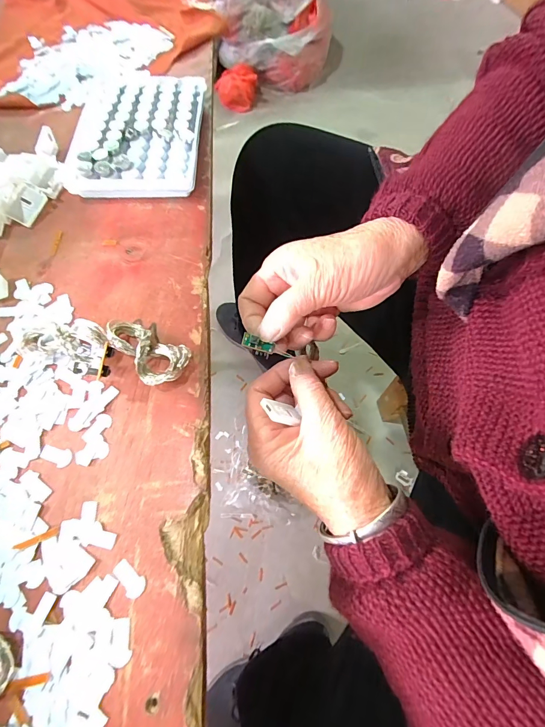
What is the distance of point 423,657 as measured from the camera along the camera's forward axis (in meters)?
0.173

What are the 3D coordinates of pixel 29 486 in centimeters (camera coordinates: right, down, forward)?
(-12.8, 6.5, 18.7)

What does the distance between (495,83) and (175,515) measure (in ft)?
1.112

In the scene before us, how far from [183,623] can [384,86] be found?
1.568 m

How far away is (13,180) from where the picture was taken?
26.2 centimetres

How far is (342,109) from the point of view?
3.898ft

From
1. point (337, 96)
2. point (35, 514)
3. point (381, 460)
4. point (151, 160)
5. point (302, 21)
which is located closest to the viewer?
point (35, 514)

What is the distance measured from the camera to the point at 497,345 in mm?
206

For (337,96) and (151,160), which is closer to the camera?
(151,160)

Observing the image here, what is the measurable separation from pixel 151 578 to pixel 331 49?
1.670m

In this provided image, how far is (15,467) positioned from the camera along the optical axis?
191 mm

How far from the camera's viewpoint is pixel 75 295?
9.31 inches

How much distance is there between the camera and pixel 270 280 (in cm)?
25.6

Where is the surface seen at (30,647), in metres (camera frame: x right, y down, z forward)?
(-0.108, 0.126, 0.158)

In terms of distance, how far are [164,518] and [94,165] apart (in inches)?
9.78

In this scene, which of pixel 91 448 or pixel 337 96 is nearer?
pixel 91 448

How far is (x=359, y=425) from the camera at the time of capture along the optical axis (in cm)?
74.3

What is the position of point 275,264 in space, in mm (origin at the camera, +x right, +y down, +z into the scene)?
(2, -70, 251)

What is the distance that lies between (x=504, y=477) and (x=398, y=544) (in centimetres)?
6.3

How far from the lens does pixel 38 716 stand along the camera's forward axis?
0.488 feet

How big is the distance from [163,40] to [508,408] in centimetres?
45.2

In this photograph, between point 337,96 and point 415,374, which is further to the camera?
point 337,96

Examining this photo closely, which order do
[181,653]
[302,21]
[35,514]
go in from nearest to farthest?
[181,653]
[35,514]
[302,21]
